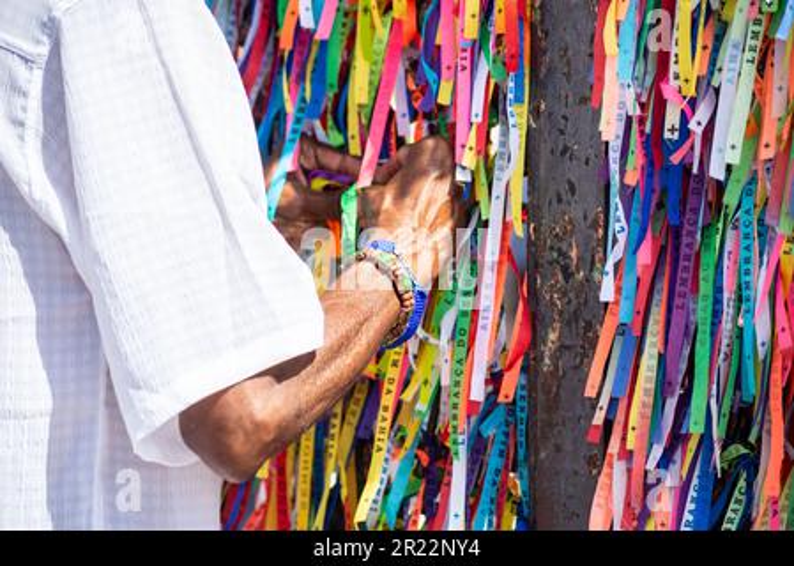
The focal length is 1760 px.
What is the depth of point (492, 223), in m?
1.466
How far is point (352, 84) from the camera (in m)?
1.531
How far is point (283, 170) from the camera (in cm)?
154.8
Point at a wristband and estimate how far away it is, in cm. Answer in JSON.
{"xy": [402, 289], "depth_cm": 131.4}
